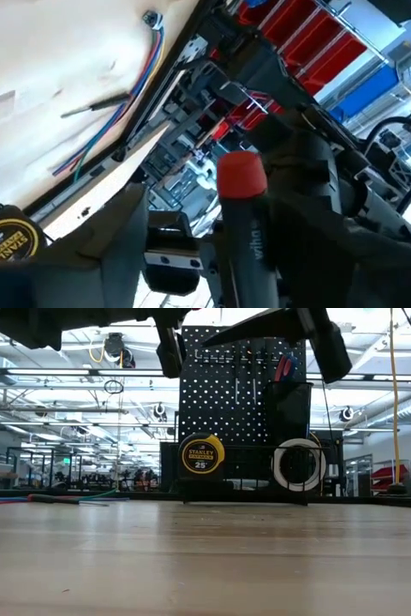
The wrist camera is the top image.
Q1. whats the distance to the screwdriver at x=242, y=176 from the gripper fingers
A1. 2.7 centimetres

